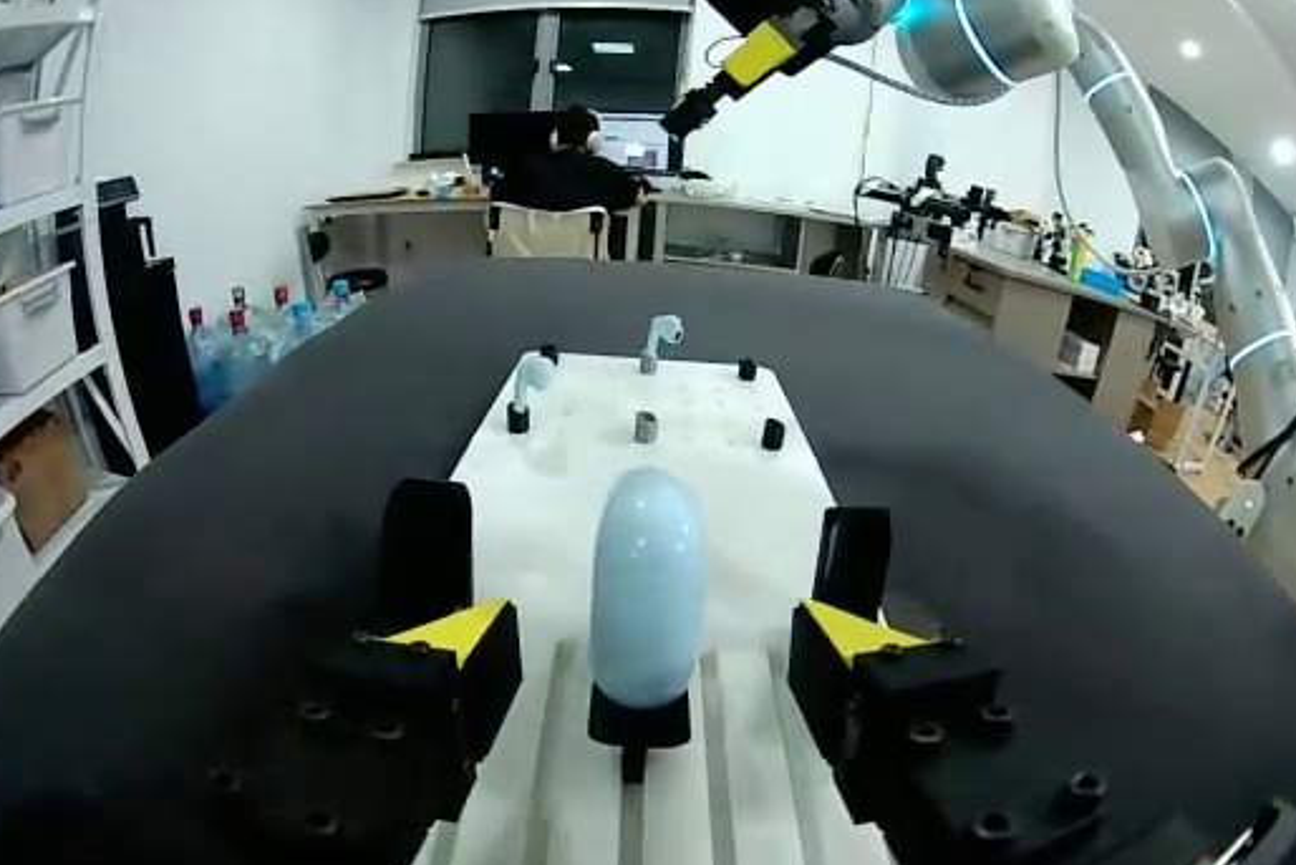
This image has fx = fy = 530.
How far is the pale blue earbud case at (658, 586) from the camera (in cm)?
10.2
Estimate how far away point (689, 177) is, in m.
2.291
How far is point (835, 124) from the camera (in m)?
2.464
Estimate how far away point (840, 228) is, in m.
2.426
